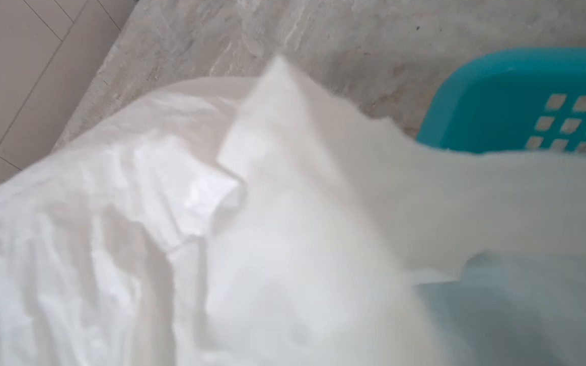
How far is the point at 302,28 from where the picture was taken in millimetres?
446

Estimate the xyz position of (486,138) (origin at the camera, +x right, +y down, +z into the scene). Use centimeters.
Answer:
(11.0, -2.2, 24.9)

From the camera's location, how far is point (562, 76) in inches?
8.57

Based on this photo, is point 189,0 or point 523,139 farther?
point 189,0

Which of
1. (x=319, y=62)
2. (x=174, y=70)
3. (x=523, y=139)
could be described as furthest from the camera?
(x=174, y=70)

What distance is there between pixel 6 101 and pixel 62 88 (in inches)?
3.87

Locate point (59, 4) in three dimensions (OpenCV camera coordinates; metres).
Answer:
(-0.394, -0.288, 0.540)

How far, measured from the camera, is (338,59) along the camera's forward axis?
1.345 ft

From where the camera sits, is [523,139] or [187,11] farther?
[187,11]

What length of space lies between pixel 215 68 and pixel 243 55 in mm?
40

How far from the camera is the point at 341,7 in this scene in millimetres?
441

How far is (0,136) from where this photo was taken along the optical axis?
483mm

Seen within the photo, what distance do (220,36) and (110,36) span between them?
286mm

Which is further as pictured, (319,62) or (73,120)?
(73,120)

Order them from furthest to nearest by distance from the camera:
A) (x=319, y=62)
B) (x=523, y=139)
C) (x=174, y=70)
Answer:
(x=174, y=70) → (x=319, y=62) → (x=523, y=139)

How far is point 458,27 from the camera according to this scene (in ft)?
1.265

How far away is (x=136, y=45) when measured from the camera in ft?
1.807

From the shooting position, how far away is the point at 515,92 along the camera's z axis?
0.228 metres

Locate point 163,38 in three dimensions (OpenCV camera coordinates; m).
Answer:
(-0.206, -0.212, 0.533)

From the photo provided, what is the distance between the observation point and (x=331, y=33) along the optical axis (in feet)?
1.406

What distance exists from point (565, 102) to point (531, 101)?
0.043ft

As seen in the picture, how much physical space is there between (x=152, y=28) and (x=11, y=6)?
0.723 feet

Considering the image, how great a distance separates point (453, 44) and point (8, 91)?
2.013ft
